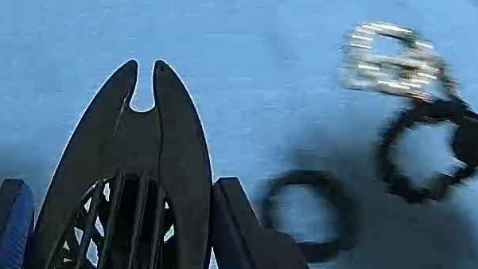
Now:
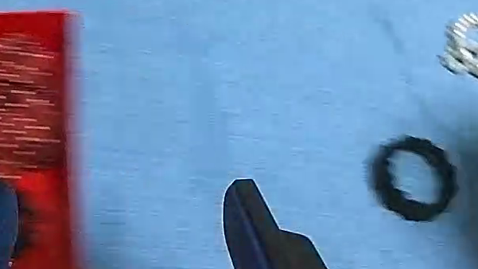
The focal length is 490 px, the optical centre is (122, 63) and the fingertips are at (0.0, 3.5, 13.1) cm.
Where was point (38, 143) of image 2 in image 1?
out of view
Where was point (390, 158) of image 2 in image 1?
[279, 195]
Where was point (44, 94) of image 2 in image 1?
out of view
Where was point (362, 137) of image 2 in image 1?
[246, 173]
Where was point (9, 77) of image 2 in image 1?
out of view
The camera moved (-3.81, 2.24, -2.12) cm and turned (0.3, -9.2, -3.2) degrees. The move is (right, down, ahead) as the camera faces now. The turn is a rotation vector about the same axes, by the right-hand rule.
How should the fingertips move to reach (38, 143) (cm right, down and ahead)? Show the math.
In image 1: out of view, so can't triangulate
Depth ≈ 22.7 cm
Right of the camera = (x − centre x) × depth / focal length = (38 − 122) × 22.7 / 490 = -3.9 cm
Down from the camera = (y − centre y) × depth / focal length = (143 − 63) × 22.7 / 490 = 3.7 cm
Offset = (right, down, depth) − fingertips = (-3.9, 3.7, 22.7) − (0.0, 3.5, 13.1) = (-3.9, 0.2, 9.6) cm
Between the fingers? no
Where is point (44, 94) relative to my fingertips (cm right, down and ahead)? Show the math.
In image 1: out of view, so can't triangulate
Depth ≈ 24.4 cm
Right of the camera = (x − centre x) × depth / focal length = (44 − 122) × 24.4 / 490 = -3.9 cm
Down from the camera = (y − centre y) × depth / focal length = (94 − 63) × 24.4 / 490 = 1.5 cm
Offset = (right, down, depth) − fingertips = (-3.9, 1.5, 24.4) − (0.0, 3.5, 13.1) = (-3.9, -2.0, 11.3) cm
Between the fingers? no
